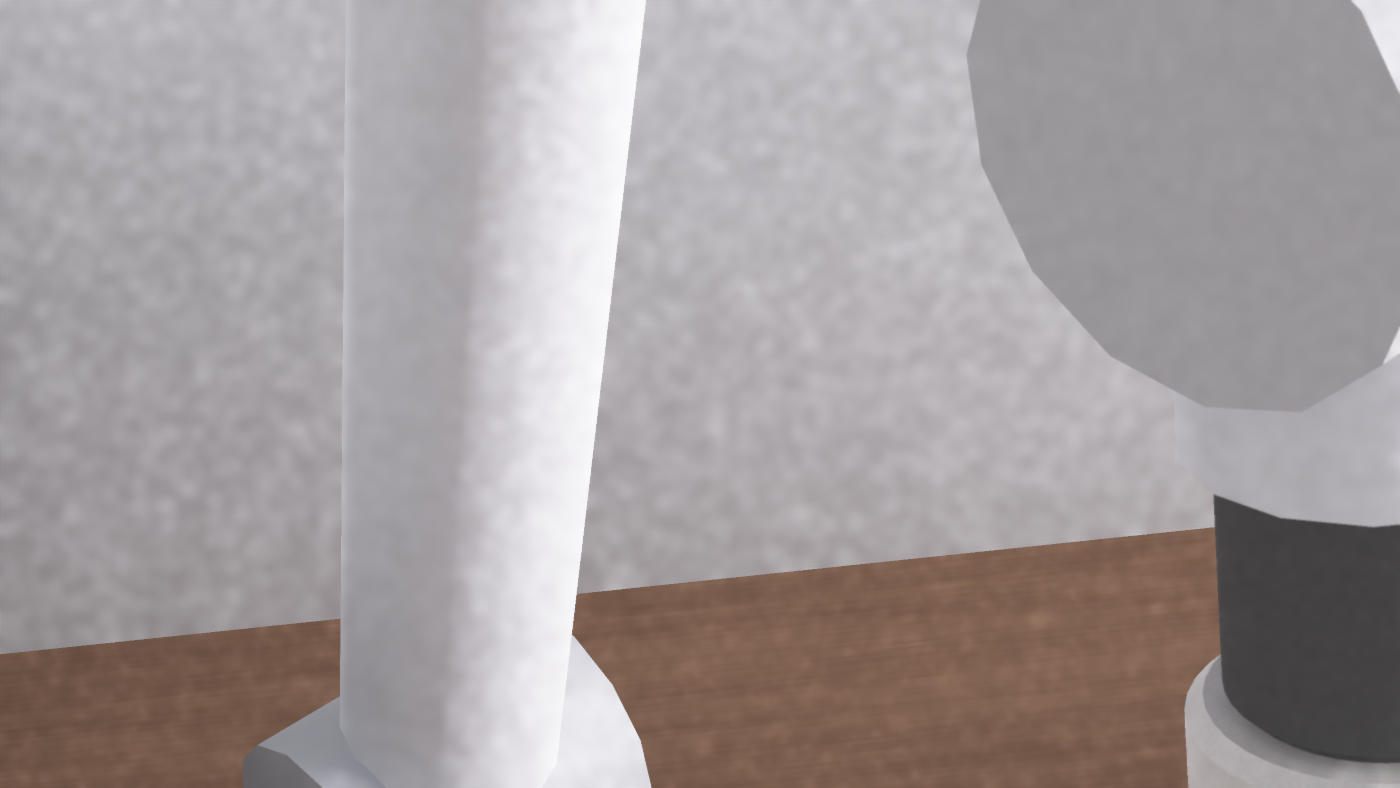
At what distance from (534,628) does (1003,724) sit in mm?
424

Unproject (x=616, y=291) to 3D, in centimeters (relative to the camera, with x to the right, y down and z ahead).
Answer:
(-3.5, -4.3, 101.7)

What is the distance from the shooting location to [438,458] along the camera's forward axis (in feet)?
1.984

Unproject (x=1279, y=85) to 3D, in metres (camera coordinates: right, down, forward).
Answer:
(0.083, -0.044, 0.347)

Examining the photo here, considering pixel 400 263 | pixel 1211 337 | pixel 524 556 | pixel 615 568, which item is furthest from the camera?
pixel 615 568

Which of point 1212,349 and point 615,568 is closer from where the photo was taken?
point 1212,349

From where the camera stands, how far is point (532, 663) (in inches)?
26.61

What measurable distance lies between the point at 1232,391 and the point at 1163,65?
5.4 cm

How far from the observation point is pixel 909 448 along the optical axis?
1090 millimetres

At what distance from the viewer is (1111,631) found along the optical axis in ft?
3.567

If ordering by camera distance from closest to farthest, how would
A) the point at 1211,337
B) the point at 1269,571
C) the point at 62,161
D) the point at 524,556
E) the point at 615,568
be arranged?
the point at 1211,337, the point at 1269,571, the point at 524,556, the point at 62,161, the point at 615,568

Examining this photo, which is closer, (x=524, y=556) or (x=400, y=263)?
(x=400, y=263)

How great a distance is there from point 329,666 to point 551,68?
608mm

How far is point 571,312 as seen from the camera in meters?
0.580

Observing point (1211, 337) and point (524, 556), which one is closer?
point (1211, 337)

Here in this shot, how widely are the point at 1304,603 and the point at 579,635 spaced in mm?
707

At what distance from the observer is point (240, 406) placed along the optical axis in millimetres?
1028

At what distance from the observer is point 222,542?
107.0 centimetres

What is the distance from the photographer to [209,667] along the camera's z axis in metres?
1.082

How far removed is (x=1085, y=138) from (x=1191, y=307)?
3.1cm

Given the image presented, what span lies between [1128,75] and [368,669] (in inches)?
14.63

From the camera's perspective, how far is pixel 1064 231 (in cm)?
39.5

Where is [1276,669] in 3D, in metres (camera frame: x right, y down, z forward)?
(0.099, 0.047, 0.417)
